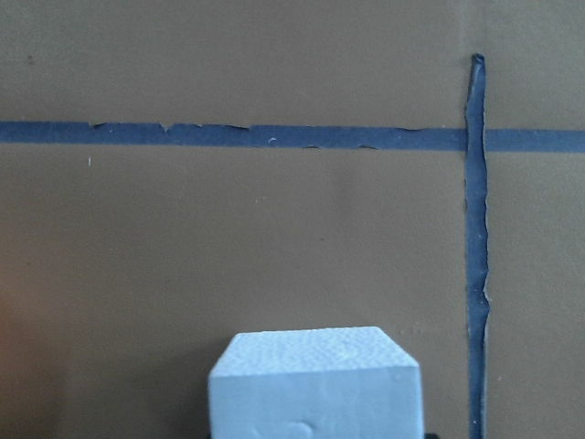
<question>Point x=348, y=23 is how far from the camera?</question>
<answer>around 0.190 m</answer>
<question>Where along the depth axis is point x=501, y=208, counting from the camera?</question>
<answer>around 0.184 m</answer>
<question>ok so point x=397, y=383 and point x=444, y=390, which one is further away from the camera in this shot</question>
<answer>point x=444, y=390</answer>
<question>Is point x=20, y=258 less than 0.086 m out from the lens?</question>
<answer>no</answer>
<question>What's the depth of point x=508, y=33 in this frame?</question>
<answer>around 0.190 m</answer>
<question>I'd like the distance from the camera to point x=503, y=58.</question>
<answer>around 0.189 m</answer>
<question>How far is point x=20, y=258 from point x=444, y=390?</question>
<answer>around 0.188 m</answer>
